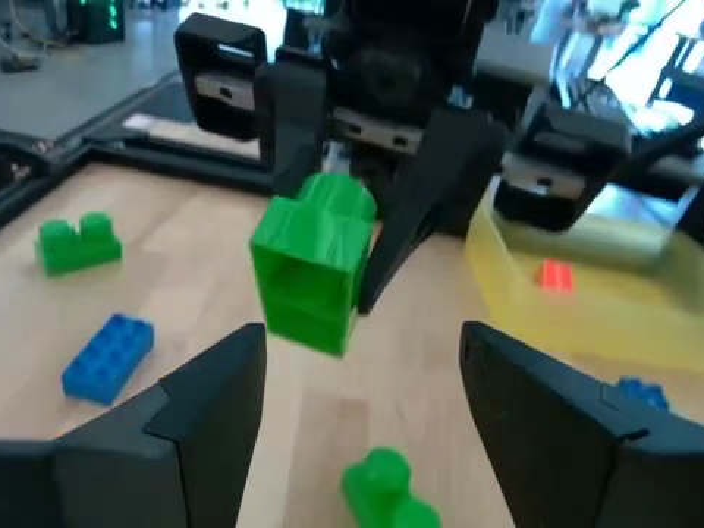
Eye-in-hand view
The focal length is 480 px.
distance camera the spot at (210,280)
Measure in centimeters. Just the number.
41.7

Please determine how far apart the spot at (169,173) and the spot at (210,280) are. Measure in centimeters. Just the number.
20.6

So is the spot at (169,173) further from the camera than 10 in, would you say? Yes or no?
yes

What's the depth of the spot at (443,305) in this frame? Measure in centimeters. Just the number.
46.3

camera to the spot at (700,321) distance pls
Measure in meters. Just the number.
0.419

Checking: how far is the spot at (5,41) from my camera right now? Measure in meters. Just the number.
3.264

